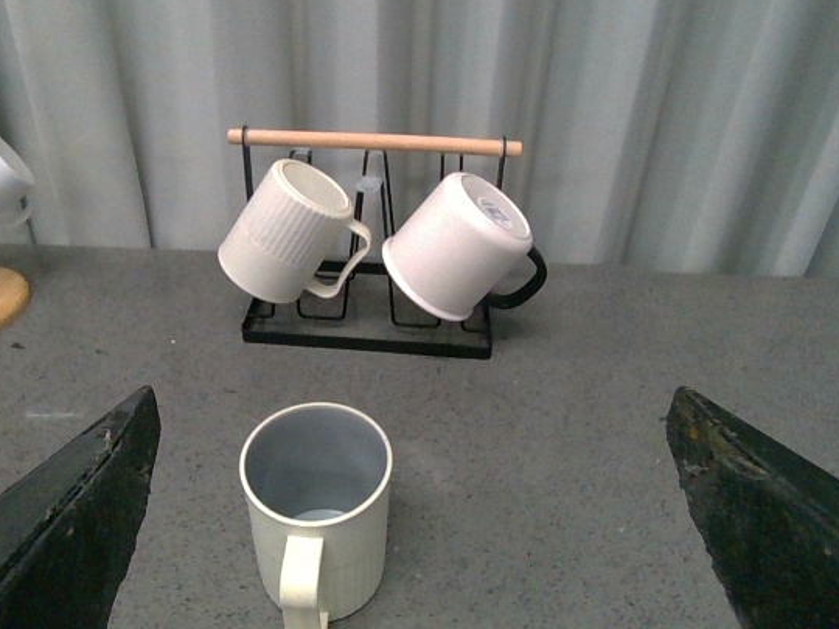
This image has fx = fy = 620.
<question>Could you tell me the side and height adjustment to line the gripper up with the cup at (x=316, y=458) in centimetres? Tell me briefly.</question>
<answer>3.0cm left and 22.8cm down, roughly.</answer>
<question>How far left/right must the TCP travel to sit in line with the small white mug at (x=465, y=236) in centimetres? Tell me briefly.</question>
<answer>Probably 7.6cm right.</answer>
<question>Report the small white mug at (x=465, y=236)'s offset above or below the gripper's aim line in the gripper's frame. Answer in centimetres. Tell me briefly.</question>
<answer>Go 14.2cm down.</answer>
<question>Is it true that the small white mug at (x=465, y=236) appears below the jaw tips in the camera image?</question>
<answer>No.</answer>
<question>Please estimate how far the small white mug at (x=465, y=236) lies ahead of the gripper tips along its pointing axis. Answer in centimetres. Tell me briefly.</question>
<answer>It's 33.1cm.</answer>
